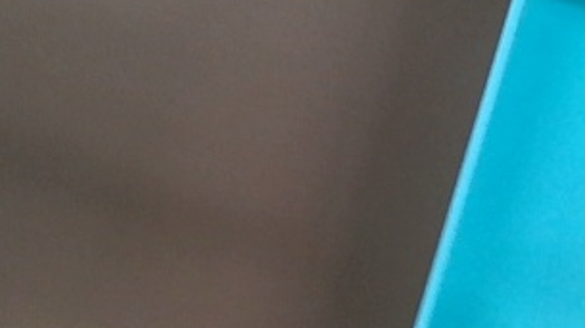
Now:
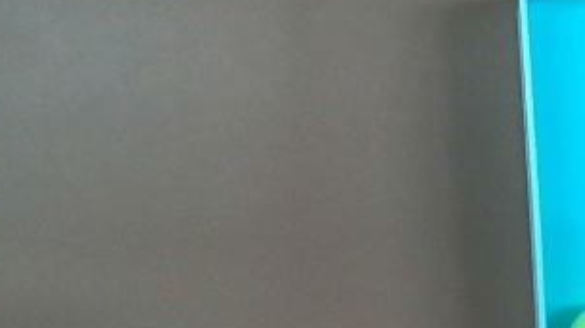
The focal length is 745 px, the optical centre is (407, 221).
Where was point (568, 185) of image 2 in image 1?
[500, 257]
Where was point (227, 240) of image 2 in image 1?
[34, 168]
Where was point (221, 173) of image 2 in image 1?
[49, 77]
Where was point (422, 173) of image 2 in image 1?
[315, 173]
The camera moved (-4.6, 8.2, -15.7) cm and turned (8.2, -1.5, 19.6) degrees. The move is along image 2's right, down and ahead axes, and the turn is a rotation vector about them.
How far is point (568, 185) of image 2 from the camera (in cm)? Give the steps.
Match in image 1: (500, 257)
Lens distortion: small
Corrected for the turn = (500, 257) rotated by (-8.2, 1.5, -19.6) degrees = (546, 326)
Shift in y = 326 - 185 = 141 px
Pixels from centre = 326 - 221 = 105 px
Depth = (focal length * move down - pixels from centre * move ahead) / shift = (745 * 8.2 - 105 * (-15.7)) / 141 = (6109 - (-1648.5)) / 141 = 7757.5 / 141 = 55.0 cm
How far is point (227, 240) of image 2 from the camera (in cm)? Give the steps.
Match in image 1: (34, 168)
Lens distortion: small
Corrected for the turn = (34, 168) rotated by (-8.2, 1.5, -19.6) degrees = (75, 398)
Shift in y = 398 - 240 = 158 px
Pixels from centre = 398 - 221 = 177 px
Depth = (focal length * move down - pixels from centre * move ahead) / shift = (745 * 8.2 - 177 * (-15.7)) / 158 = (6109 - (-2778.9)) / 158 = 8887.9 / 158 = 56.3 cm
